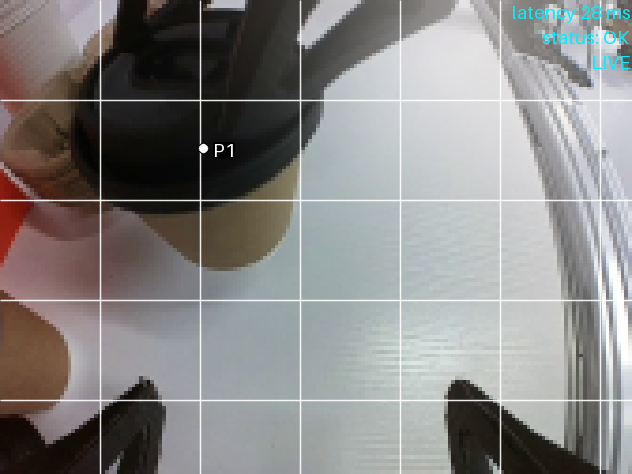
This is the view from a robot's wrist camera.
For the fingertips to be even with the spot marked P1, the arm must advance 0.017 m.
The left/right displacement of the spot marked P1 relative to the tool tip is 0.025 m to the left.
